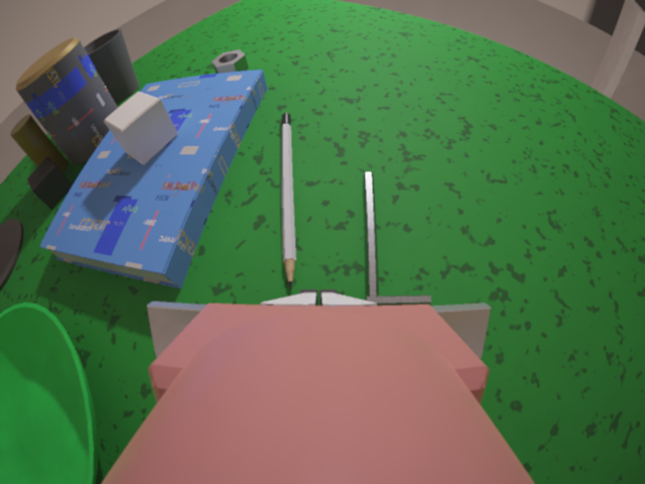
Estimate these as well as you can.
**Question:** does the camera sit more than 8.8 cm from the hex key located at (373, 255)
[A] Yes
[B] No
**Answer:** A

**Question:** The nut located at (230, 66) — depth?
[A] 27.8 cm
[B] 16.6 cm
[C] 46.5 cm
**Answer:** A

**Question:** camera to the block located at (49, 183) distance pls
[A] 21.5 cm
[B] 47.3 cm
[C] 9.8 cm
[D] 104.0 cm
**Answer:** A

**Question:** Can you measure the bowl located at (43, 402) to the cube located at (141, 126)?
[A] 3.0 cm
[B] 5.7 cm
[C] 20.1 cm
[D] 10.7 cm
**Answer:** C

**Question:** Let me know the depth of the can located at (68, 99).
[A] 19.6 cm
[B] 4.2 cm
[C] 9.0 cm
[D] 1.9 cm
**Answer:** A

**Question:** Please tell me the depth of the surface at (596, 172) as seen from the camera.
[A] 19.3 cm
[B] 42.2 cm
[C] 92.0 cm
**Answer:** A

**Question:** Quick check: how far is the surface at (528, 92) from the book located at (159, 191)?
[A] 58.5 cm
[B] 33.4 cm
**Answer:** B

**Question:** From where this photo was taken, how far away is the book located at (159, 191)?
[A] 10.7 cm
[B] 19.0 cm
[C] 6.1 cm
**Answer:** B

